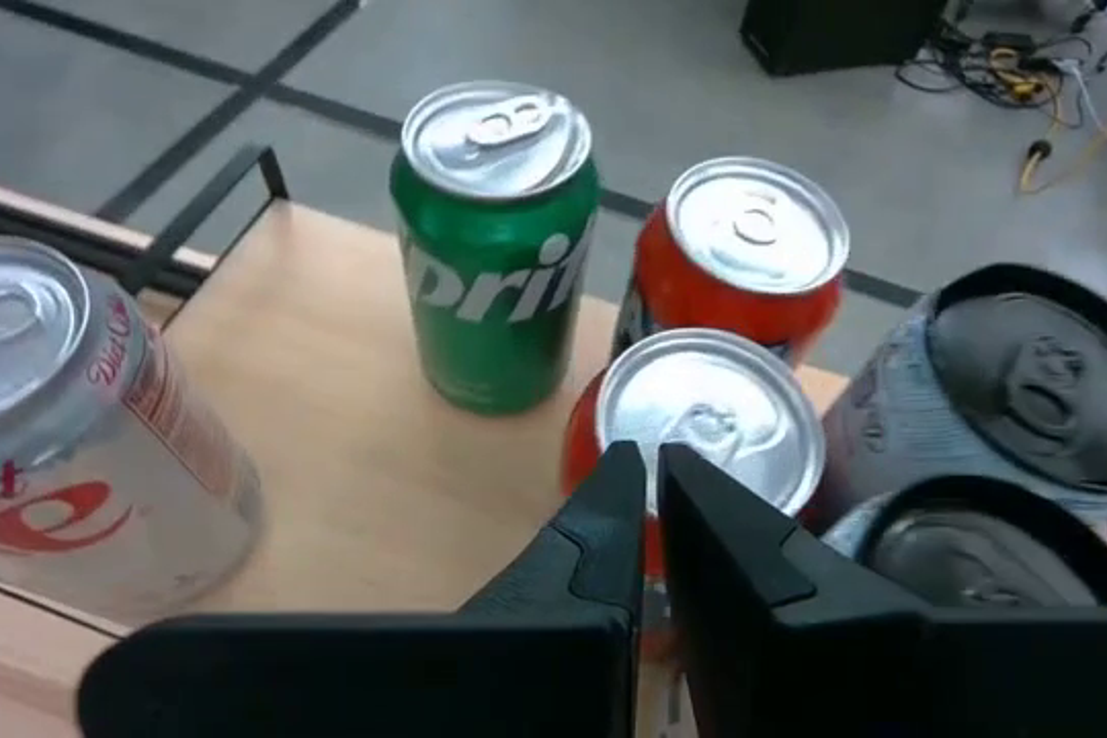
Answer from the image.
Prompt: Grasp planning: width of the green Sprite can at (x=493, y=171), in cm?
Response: About 5.6 cm.

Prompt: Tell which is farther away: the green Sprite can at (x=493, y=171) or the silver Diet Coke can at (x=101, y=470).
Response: The green Sprite can.

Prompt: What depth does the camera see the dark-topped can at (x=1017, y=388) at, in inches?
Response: About 5.0 in.

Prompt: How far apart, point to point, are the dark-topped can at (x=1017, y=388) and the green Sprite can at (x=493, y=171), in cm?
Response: About 14.1 cm.

